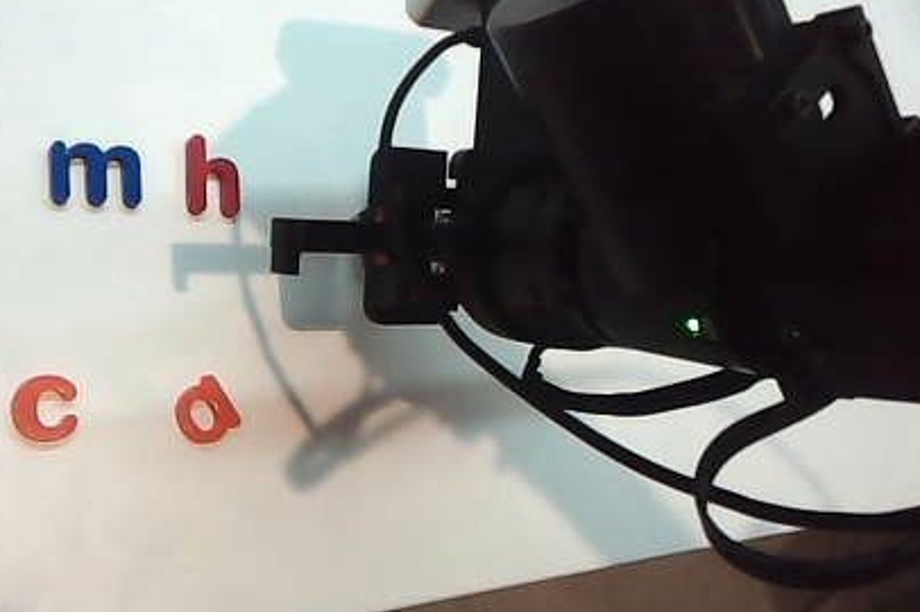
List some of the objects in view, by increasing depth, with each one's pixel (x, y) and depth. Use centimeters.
- red letter c: [26, 402]; 36.4 cm
- blue letter m: [96, 162]; 38.7 cm

